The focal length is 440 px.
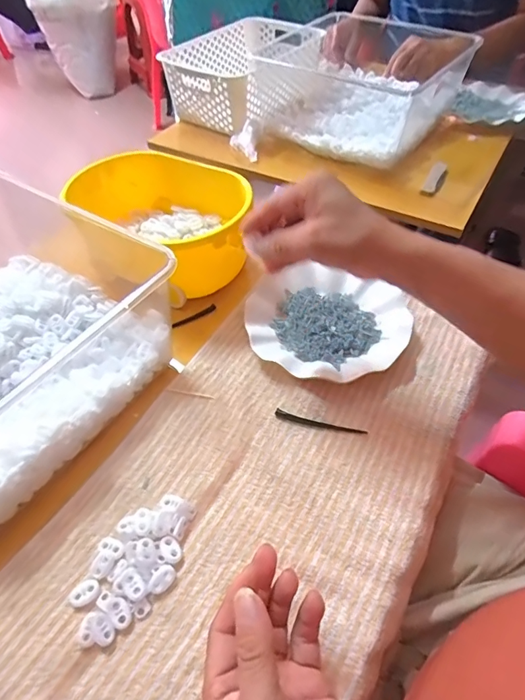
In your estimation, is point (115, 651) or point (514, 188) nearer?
point (115, 651)

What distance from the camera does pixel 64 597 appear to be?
13.74 inches

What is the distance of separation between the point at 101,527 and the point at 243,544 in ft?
0.408

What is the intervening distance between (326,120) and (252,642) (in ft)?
2.874

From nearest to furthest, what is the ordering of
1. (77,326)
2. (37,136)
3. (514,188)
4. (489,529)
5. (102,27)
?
(489,529)
(77,326)
(514,188)
(37,136)
(102,27)

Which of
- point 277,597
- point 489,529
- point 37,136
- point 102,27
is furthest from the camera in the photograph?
point 102,27

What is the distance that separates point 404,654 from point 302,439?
19.7 cm

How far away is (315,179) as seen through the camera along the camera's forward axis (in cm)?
35.7

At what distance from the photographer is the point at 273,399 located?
0.462 meters

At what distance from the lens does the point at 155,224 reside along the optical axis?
60.7 cm

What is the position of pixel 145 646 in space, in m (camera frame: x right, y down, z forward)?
(-0.086, 0.219, 0.327)

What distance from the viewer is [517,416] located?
440 millimetres

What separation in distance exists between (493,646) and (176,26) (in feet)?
5.795

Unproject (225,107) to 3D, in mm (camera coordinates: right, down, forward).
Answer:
(-68, -440, 807)

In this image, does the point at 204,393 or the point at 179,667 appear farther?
the point at 204,393

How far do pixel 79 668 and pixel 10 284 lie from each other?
375 mm

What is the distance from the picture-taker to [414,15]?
1.066m

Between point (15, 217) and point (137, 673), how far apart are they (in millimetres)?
492

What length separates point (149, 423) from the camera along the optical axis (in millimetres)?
449

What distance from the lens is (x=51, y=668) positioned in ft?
1.050

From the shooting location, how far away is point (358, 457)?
0.417 m

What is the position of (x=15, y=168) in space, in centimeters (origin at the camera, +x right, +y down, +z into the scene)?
(-108.3, -79.7, 194.7)
